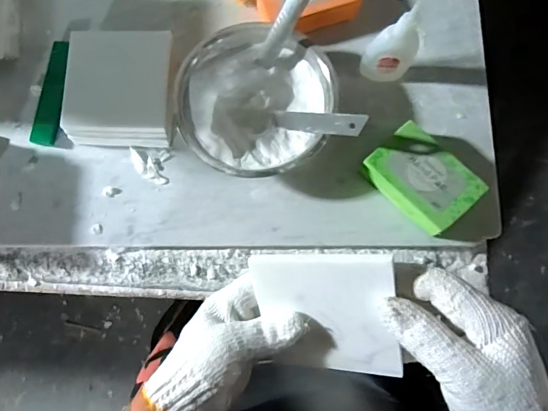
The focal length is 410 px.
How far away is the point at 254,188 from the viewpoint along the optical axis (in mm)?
407

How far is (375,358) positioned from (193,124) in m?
0.251

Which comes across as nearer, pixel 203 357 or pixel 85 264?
pixel 203 357

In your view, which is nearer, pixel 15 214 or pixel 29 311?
pixel 15 214

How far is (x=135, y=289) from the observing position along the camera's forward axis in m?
0.394

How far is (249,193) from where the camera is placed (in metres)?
0.405

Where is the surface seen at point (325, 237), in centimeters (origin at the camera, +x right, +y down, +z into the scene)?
(4.6, 3.3, 40.5)

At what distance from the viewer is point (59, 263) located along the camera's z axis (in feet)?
1.268

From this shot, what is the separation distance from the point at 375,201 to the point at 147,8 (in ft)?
1.031

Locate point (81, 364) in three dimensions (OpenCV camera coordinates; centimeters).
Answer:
(-56.5, 46.8, 109.4)

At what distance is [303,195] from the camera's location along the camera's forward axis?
41.1cm

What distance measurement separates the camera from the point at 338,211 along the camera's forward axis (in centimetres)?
41.1

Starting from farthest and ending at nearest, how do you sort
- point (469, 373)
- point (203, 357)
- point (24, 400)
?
point (24, 400)
point (203, 357)
point (469, 373)

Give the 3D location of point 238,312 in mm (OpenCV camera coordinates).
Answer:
(-30, 86, 318)

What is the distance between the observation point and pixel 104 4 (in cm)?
44.6

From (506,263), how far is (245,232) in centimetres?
107.0

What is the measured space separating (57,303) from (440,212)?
109.2 centimetres

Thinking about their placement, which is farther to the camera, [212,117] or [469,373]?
[212,117]

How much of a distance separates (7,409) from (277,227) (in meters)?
1.152

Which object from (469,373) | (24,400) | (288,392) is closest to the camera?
(469,373)

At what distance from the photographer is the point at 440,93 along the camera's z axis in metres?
0.436

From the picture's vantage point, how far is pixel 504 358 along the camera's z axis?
254 millimetres

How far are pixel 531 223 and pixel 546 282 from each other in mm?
166
